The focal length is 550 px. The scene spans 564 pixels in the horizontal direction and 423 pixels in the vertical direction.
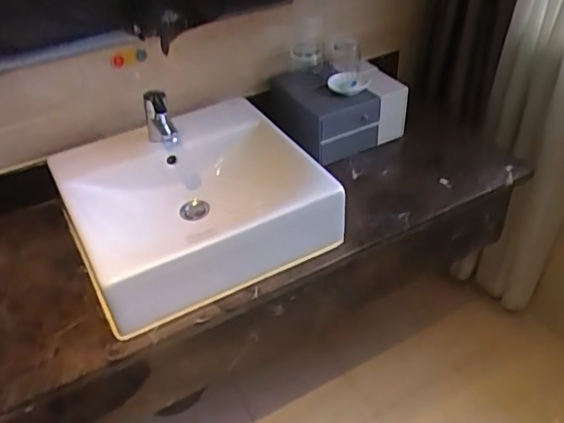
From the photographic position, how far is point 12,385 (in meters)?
0.870

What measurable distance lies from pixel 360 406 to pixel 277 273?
694 millimetres

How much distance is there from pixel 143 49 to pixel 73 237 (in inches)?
15.89

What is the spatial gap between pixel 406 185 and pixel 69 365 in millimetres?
701

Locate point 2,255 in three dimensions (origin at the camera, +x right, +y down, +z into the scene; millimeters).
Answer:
(-572, 91, 1121)

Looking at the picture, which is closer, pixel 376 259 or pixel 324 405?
pixel 376 259

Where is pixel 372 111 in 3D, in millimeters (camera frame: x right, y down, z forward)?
(193, -212, 1162)

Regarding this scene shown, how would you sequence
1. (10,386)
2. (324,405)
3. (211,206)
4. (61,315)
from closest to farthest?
(10,386)
(61,315)
(211,206)
(324,405)

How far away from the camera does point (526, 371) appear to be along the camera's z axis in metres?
1.550

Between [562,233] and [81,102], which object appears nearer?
[81,102]

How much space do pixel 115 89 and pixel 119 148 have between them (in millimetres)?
130

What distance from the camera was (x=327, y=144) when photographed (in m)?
1.217

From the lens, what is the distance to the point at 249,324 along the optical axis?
104.0 cm

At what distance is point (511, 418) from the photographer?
4.865ft

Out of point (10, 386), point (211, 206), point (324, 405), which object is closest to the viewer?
point (10, 386)

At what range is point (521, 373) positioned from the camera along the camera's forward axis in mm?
1550

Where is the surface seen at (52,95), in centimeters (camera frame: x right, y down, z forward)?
(-46.2, -23.4, 110.3)

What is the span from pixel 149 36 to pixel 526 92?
2.840ft

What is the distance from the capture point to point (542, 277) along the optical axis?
162.9 centimetres

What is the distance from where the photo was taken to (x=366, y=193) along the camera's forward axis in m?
1.128

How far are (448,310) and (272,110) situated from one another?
859 millimetres

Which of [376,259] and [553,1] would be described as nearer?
[376,259]

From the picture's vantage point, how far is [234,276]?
40.79 inches
